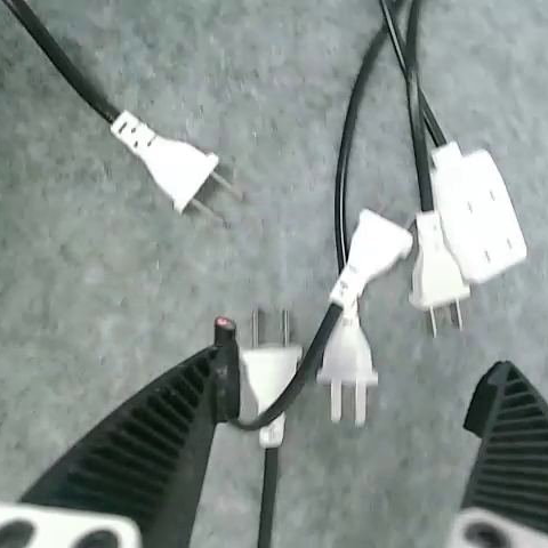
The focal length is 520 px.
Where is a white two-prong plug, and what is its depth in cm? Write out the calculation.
Position in the image: (180, 168)
Opposite edges: (156, 183), (197, 149)
Size in the image = sqrt((197 - 156)**2 + (183 - 149)**2) = 53 px
Real size ~ 2.2 cm
Depth = focal length * real size / size in the image = 520 * 2.2 / 53 = 21.6 cm
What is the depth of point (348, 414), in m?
0.24
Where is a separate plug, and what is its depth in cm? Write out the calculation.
Position in the image: (440, 285)
Opposite edges: (412, 282), (456, 263)
Size in the image = sqrt((456 - 412)**2 + (282 - 263)**2) = 48 px
Real size ~ 2.4 cm
Depth = focal length * real size / size in the image = 520 * 2.4 / 48 = 26.0 cm
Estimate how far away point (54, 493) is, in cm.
8.1
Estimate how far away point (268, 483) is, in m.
0.23
